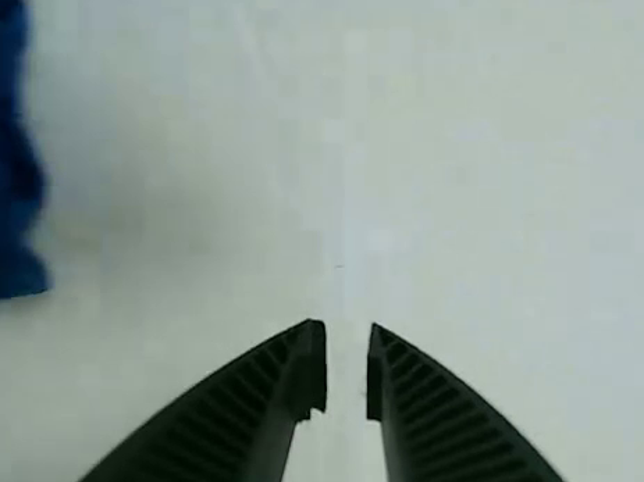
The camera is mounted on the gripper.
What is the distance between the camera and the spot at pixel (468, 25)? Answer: approximately 168 mm
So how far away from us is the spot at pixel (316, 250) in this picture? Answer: approximately 176 mm
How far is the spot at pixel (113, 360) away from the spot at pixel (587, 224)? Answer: approximately 140 mm
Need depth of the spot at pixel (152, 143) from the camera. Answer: approximately 167 mm
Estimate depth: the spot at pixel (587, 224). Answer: approximately 181 mm
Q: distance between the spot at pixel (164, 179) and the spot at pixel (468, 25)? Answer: approximately 91 mm
